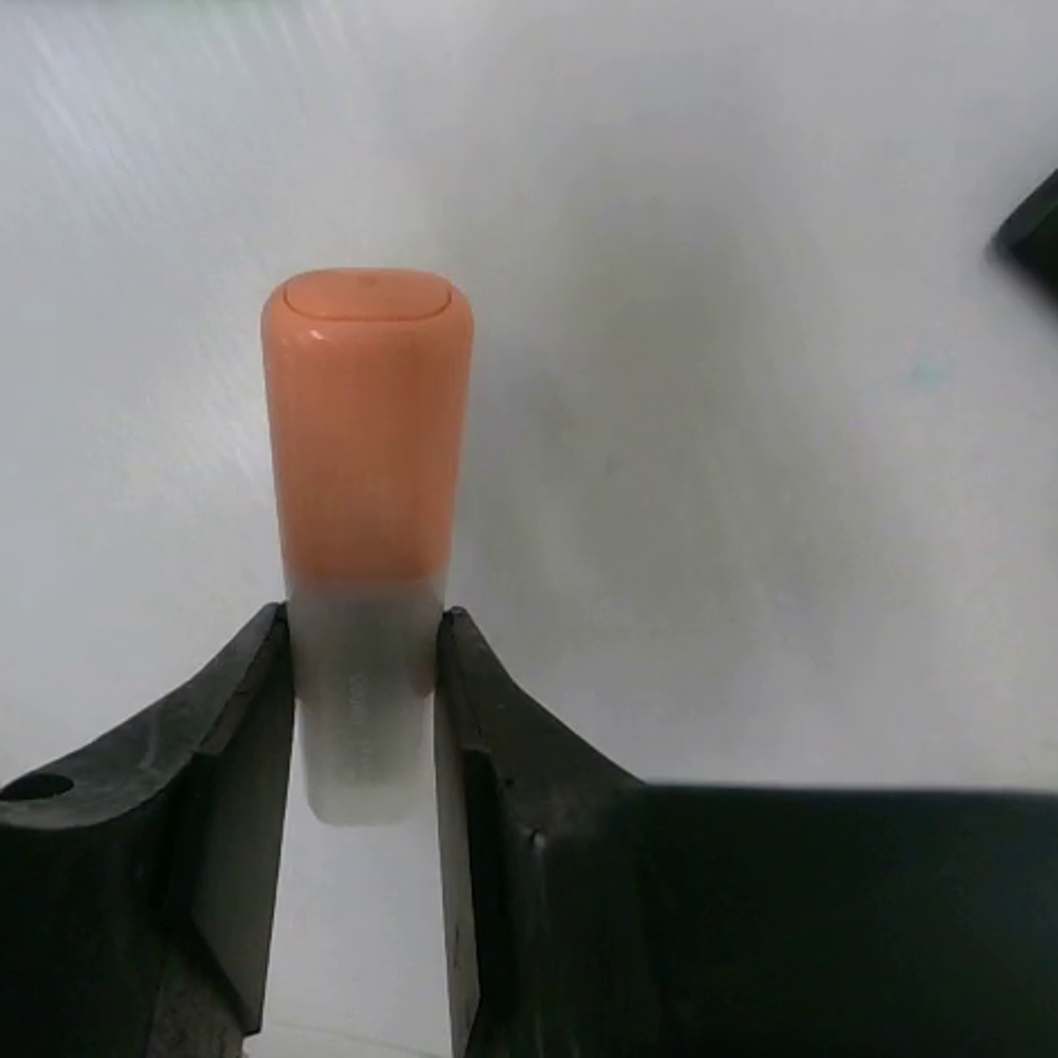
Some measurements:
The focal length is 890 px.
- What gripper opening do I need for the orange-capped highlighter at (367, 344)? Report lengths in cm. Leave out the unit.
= 2.3
